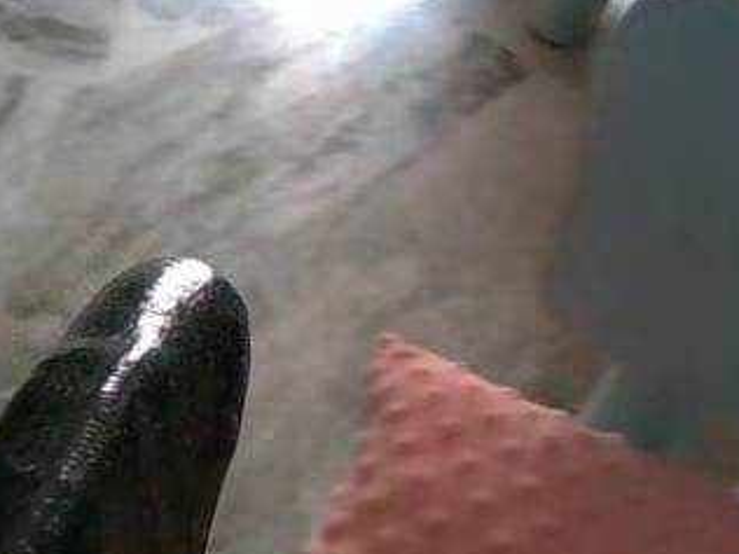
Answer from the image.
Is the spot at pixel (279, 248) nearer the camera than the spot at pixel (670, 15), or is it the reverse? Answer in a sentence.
Of the spot at pixel (279, 248) and the spot at pixel (670, 15), the shallower in depth is the spot at pixel (670, 15).
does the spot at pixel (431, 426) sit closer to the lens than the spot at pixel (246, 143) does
Yep.
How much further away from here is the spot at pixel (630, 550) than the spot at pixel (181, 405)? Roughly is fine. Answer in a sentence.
The offset in depth of the spot at pixel (630, 550) relative to the spot at pixel (181, 405) is 0.30 meters.
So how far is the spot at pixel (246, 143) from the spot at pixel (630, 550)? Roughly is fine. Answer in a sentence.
The Euclidean distance from the spot at pixel (246, 143) to the spot at pixel (630, 550) measures 0.87 meters.
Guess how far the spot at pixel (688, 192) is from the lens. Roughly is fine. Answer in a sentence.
The spot at pixel (688, 192) appears at a camera distance of 0.37 meters.
